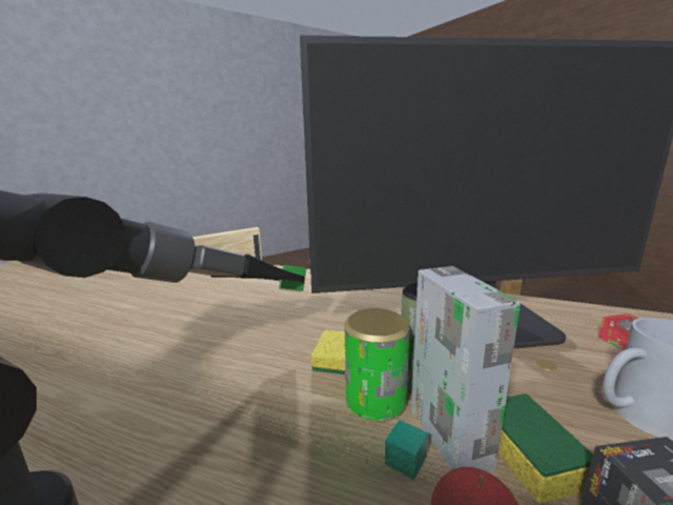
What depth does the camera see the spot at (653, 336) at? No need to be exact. The spot at (653, 336) has a depth from the camera of 397 mm.
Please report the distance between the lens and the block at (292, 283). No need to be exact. The depth of the block at (292, 283) is 548 mm.
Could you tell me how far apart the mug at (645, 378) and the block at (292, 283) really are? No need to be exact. The distance of the mug at (645, 378) from the block at (292, 283) is about 445 mm.
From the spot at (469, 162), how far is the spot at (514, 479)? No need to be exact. Straight-line distance, the spot at (469, 162) to the spot at (514, 479): 398 mm.
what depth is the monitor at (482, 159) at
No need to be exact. The distance between the lens and the monitor at (482, 159) is 514 mm.
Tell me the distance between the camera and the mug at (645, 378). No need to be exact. The mug at (645, 378) has a depth from the camera of 361 mm.
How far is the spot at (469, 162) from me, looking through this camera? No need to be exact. The spot at (469, 162) lies at roughly 513 mm from the camera.
